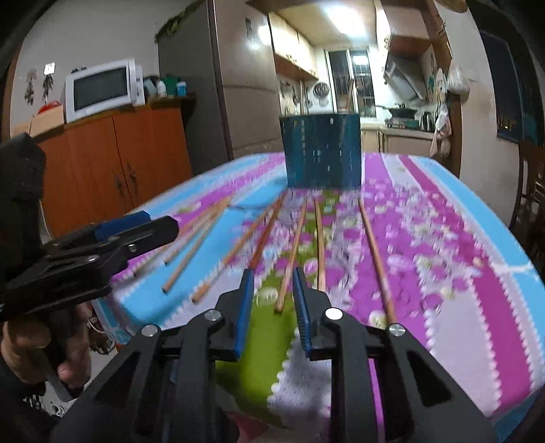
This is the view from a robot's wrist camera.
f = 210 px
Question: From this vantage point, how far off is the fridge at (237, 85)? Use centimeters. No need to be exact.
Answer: Somewhere near 92 centimeters.

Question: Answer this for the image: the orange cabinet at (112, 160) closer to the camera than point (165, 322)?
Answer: no

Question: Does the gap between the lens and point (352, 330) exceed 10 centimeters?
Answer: no

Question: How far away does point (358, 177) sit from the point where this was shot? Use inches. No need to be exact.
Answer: That's 14 inches.

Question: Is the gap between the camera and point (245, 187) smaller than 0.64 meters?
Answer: yes

